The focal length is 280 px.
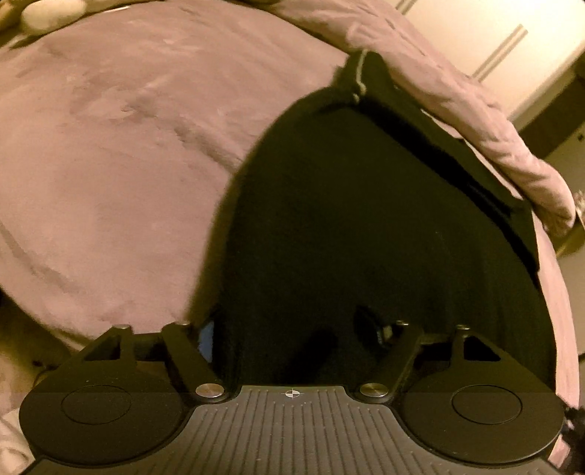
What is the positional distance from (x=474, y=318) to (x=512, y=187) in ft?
2.392

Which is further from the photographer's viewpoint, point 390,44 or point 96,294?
point 390,44

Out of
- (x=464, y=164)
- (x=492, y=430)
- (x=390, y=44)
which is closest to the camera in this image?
(x=492, y=430)

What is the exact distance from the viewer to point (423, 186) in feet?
0.954

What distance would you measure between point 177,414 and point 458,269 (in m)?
0.265

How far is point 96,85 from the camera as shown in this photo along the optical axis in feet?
0.555

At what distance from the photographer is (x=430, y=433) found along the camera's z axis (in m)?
0.041

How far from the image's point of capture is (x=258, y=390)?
6.1cm

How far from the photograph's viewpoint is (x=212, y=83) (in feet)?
0.765

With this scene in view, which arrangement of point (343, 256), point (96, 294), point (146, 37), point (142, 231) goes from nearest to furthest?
point (96, 294) → point (142, 231) → point (343, 256) → point (146, 37)

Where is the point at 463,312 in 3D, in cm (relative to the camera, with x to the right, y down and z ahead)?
(15.3, 6.7, 20.9)

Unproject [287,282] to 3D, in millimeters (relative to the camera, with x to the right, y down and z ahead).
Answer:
(-3, 24, 152)

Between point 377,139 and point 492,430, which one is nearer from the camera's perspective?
point 492,430

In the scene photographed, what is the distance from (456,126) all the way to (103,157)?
76.1 centimetres

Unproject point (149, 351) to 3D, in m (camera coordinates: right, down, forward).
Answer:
(-0.048, 0.038, 0.078)

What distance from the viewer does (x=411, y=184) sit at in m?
0.278

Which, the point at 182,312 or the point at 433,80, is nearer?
the point at 182,312

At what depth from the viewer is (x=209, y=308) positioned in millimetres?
139

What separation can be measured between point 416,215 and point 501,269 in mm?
181

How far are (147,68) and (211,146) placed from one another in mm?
127

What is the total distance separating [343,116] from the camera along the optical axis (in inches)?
11.29

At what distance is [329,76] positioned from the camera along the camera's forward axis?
0.386m

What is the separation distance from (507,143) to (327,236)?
79.9cm
